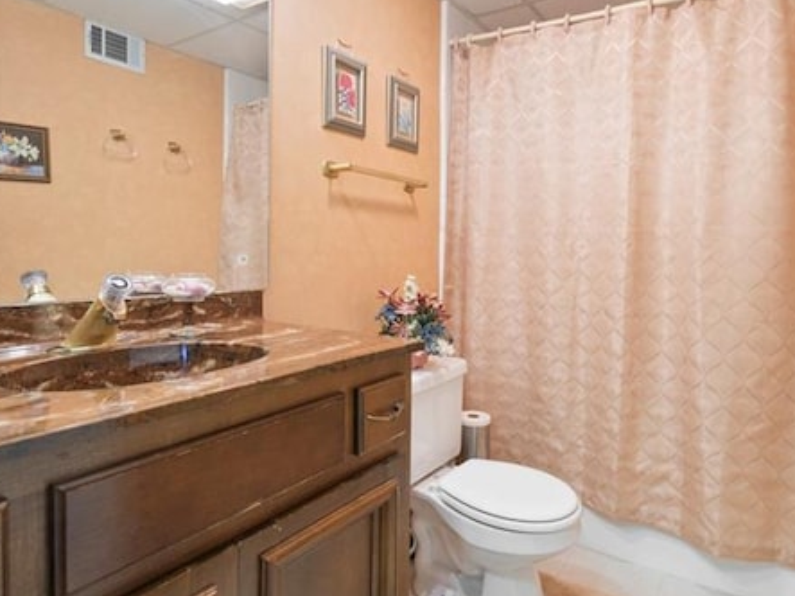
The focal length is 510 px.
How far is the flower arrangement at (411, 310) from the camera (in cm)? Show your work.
Edge pixels: (380, 290), (454, 352)
Actual size ≈ 35.8 cm
Apparent size = √((454 - 380)² + (352 - 290)²) = 97 px
Depth = focal length · actual size / apparent size = 510 · 35.8 / 97 = 188.2 cm
